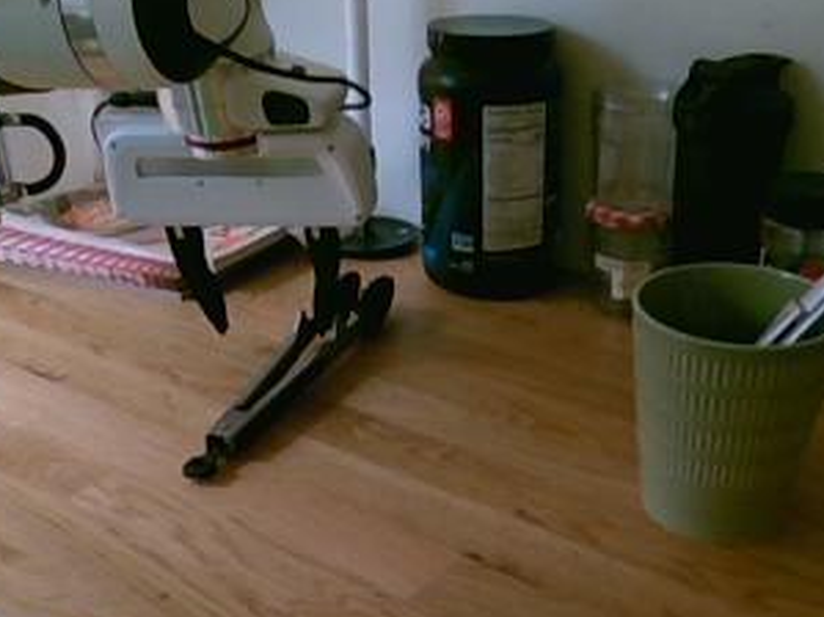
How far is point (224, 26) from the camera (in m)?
0.648
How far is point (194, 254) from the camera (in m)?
0.828
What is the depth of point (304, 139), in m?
0.738
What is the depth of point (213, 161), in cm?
77.3
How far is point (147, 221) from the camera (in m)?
0.811
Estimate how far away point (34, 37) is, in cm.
61.7
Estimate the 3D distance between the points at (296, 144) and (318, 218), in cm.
5.9
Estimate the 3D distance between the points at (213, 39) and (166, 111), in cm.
11.2
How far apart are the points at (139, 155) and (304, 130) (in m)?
0.137
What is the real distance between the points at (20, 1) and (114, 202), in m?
0.208
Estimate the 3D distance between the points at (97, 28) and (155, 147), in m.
0.169
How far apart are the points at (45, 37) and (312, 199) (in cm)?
21.0
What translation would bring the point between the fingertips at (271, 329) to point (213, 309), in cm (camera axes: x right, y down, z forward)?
-4.3, -1.4, -1.4
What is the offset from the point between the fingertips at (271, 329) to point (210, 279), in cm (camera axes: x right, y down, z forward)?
-4.3, -3.6, -2.2
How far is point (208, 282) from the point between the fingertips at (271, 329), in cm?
6.1
